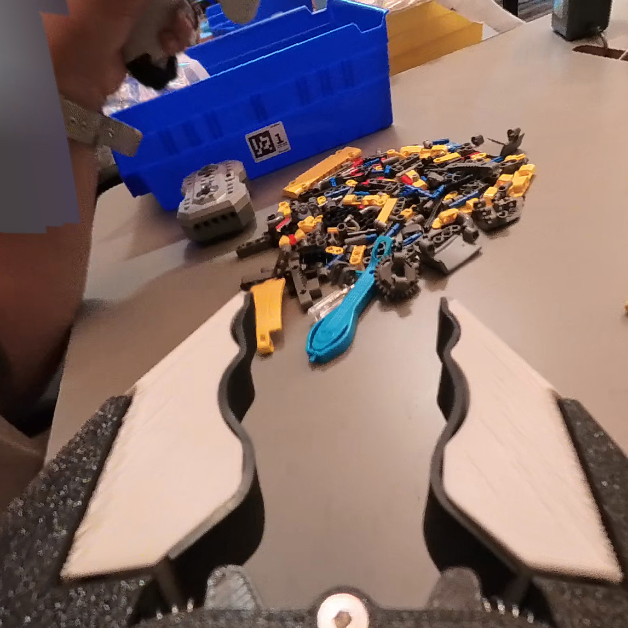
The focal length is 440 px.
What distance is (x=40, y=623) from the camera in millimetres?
56

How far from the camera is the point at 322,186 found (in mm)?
422

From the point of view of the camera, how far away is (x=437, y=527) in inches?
2.81

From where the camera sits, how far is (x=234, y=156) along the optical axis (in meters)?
0.473

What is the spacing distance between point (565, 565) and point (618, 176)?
1.096ft

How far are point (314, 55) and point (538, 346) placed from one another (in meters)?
0.349

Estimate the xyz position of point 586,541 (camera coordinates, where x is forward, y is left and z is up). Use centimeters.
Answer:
(5.9, -4.0, -3.4)

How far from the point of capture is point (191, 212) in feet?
1.277

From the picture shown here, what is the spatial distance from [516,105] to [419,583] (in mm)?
446

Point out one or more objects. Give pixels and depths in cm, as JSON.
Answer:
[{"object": "grey table", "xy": [610, 374], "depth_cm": 19.3}]

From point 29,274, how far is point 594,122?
0.467m

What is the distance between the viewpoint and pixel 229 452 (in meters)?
0.079

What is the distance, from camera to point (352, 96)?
0.461 meters

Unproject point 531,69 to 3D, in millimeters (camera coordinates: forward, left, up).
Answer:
(496, -249, 273)

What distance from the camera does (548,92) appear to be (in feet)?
1.432
